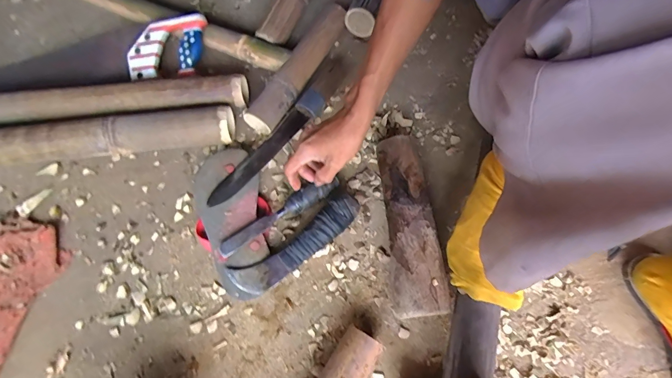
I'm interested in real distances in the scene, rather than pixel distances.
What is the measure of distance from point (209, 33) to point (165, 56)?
94 millimetres

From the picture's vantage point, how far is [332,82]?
24.69 inches

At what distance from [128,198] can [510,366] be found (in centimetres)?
60.6

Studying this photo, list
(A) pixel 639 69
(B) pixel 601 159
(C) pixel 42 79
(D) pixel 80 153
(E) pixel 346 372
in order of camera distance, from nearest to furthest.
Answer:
(A) pixel 639 69 < (B) pixel 601 159 < (E) pixel 346 372 < (D) pixel 80 153 < (C) pixel 42 79

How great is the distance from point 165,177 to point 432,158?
436 millimetres

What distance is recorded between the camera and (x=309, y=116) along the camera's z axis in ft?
2.033

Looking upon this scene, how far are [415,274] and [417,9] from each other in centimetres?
31.1

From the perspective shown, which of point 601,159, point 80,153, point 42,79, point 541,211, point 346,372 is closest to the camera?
point 601,159

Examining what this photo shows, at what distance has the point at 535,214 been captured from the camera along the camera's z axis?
264 millimetres

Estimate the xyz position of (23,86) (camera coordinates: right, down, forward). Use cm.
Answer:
(-55.2, -18.1, 65.0)

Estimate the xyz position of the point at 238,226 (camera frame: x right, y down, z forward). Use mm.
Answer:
(-144, 55, 544)

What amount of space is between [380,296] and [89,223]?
45.3cm

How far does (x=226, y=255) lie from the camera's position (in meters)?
0.526

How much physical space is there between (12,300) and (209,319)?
275 millimetres

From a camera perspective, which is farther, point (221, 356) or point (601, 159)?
point (221, 356)

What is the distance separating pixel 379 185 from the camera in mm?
589

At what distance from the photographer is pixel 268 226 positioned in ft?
1.792

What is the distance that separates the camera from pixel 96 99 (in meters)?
0.595

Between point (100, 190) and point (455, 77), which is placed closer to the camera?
point (100, 190)

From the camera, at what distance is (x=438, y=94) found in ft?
2.139

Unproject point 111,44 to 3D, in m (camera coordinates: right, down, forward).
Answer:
(-0.401, -0.258, 0.657)

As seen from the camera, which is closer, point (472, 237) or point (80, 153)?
point (472, 237)

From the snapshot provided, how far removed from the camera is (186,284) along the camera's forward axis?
53.2cm
